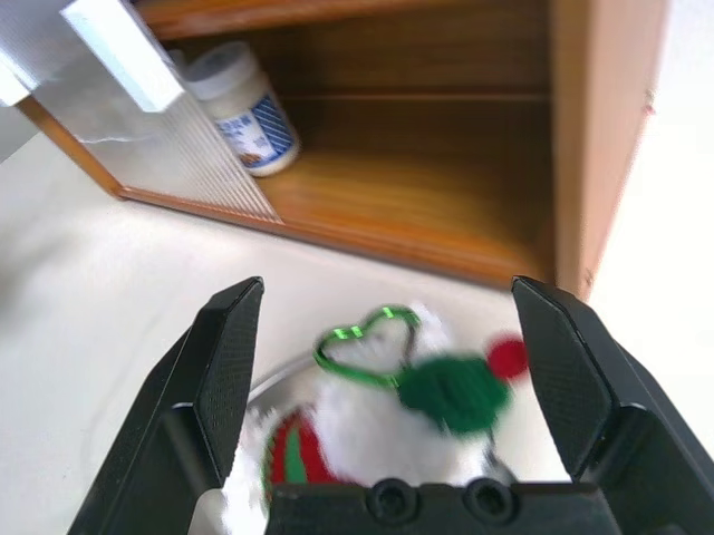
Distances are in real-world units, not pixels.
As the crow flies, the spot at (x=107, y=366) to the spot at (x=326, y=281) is 7.8 in.
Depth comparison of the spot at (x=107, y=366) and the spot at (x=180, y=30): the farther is the spot at (x=107, y=366).
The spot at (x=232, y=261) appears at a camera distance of 14.2 in.
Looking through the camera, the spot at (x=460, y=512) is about 2.4 in away.
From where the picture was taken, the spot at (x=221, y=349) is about 3.2 in away.
